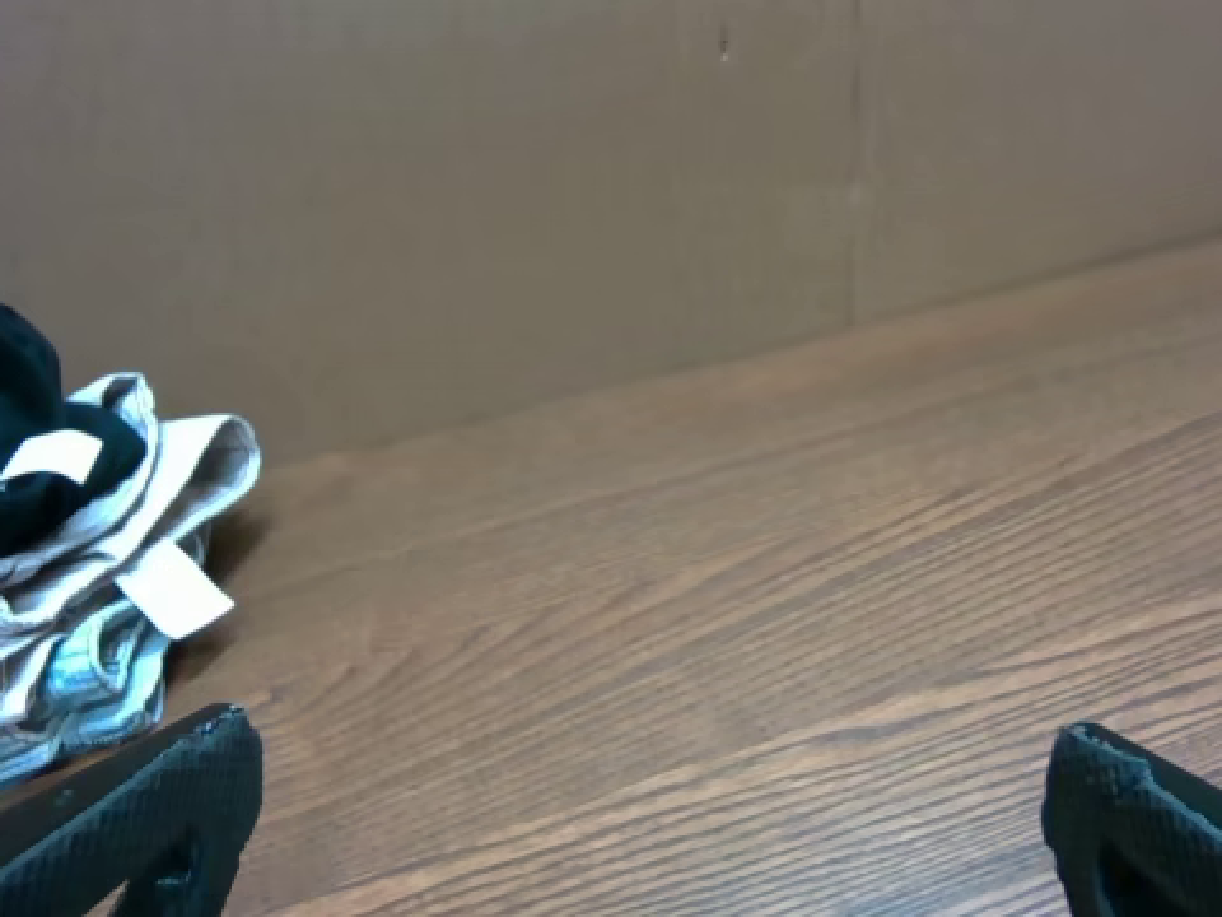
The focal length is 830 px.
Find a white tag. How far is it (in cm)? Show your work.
Position in the image: (166, 587)
Edges: (138, 555), (204, 625)
Span in pixels = sqrt((204 - 138)^2 + (625 - 555)^2) = 96 px
True span ≈ 4.6 cm
Distance = focal length * true span / span in pixels = 830 * 4.6 / 96 = 39.8 cm
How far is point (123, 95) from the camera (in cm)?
46.0
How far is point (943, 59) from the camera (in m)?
0.600
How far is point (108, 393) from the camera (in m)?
0.440
